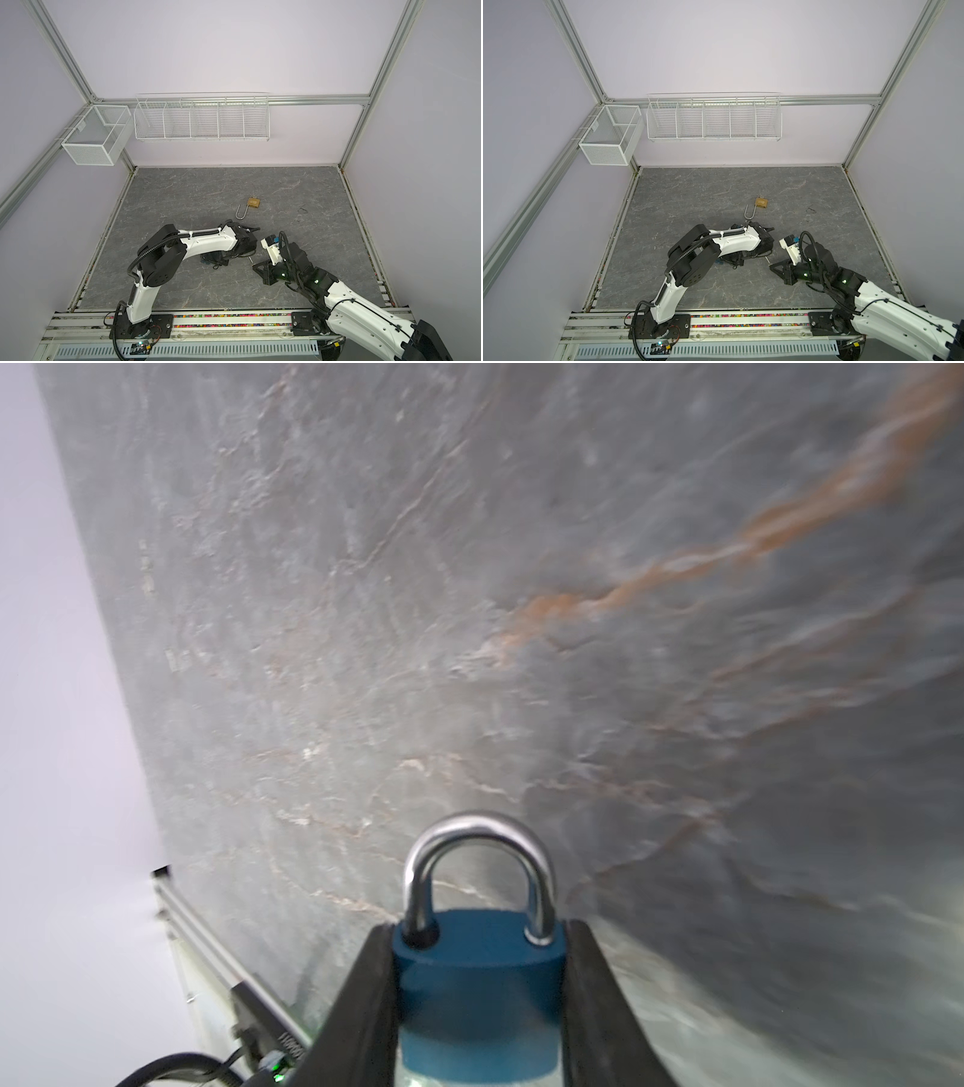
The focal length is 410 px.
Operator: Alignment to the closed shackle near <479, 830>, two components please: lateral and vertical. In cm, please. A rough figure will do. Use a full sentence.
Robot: Move 0 cm to the right and 3 cm up to align with the closed shackle near <479, 830>.
